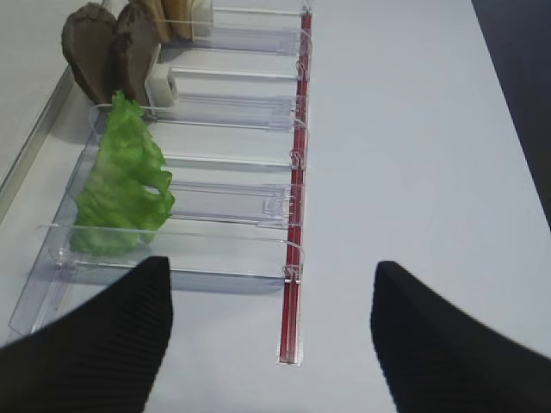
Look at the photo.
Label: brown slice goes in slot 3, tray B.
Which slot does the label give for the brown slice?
The label says the brown slice goes in slot 3.
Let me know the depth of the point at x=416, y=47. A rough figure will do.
47 centimeters.
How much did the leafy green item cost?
The photo can't show what the leafy green item cost.
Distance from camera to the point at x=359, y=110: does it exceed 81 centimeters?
No.
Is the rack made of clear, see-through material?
Yes, it's see-through.
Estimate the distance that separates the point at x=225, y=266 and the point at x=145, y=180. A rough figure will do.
9 centimeters.
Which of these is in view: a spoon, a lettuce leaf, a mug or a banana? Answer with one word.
Lettuce
